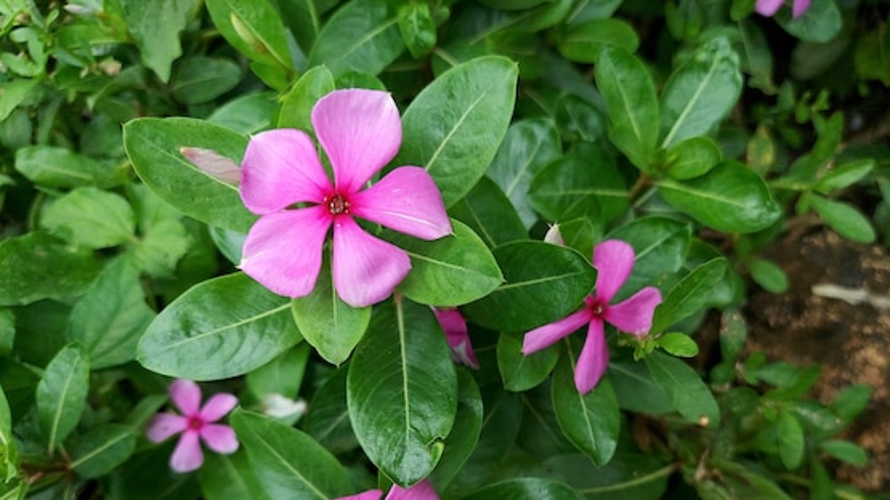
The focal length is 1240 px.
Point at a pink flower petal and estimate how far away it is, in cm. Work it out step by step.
Location: (356, 133)
Edge pixels: (353, 193), (356, 90)
Apparent size = sqrt((356 - 353)^2 + (193 - 90)^2) = 103 px
True size ≈ 2.0 cm
Depth = focal length * true size / apparent size = 1240 * 2.0 / 103 = 24.1 cm
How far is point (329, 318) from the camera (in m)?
0.257
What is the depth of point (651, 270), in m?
0.305
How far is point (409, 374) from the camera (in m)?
0.266
